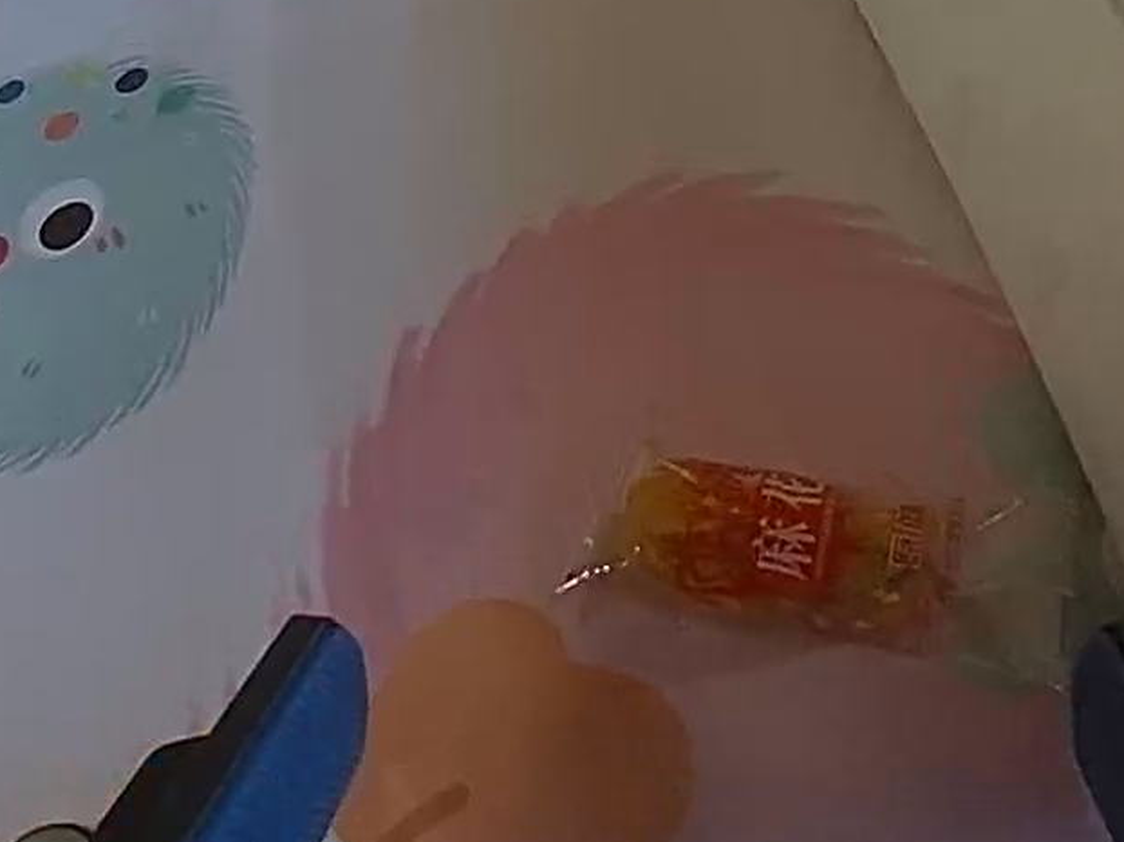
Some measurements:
How wide does the orange-wrapped candy measure? Reply in plain English.
The breadth of the orange-wrapped candy is about 22 millimetres.
Find the depth of the orange-wrapped candy. Reply in plain English.
Seen from the camera, the orange-wrapped candy lies at a depth of 156 millimetres.
